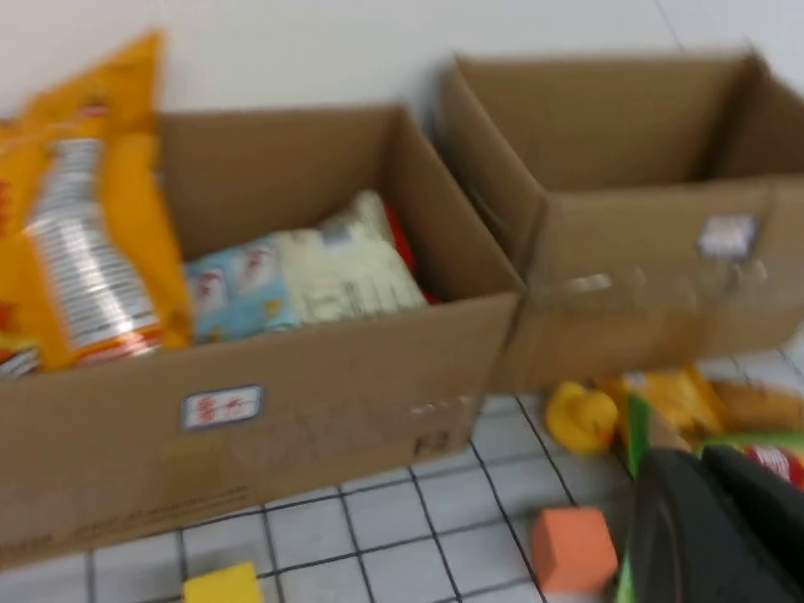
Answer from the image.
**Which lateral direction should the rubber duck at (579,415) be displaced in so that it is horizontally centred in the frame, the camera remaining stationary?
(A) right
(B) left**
(B)

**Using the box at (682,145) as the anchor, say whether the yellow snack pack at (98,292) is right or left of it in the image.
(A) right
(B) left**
(B)

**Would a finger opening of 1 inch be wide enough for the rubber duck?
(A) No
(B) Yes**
(A)

